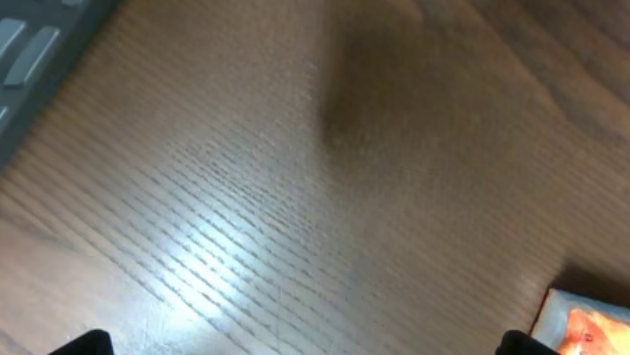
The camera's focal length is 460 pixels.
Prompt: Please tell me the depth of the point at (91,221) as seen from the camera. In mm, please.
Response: 221

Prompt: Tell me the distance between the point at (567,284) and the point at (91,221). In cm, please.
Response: 23.5

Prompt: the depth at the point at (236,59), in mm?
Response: 209

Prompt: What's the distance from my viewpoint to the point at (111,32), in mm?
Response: 208

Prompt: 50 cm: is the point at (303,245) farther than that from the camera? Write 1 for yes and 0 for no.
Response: 0

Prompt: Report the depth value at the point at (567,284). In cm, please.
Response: 21.9

